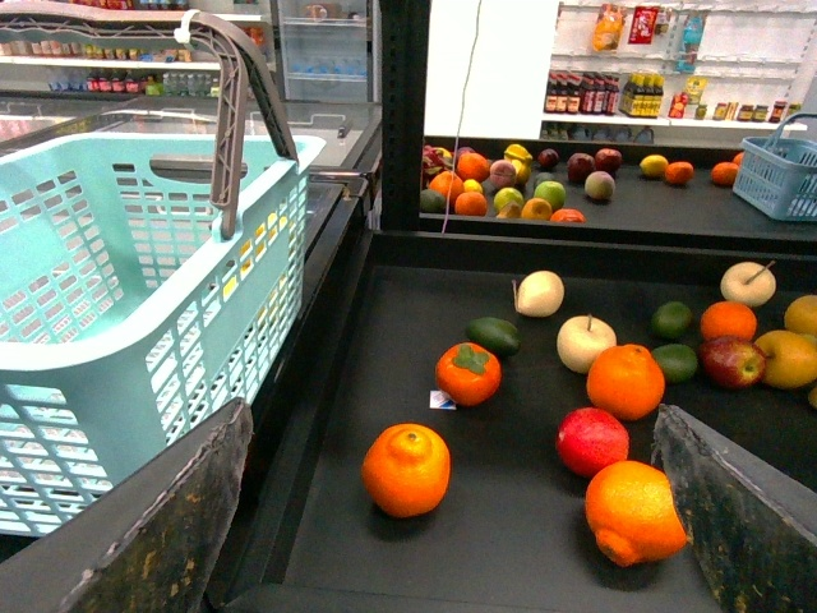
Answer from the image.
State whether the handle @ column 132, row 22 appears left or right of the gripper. left
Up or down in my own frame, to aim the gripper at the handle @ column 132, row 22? up
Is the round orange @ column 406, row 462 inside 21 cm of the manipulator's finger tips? no
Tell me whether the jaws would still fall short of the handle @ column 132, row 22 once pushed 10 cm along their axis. yes
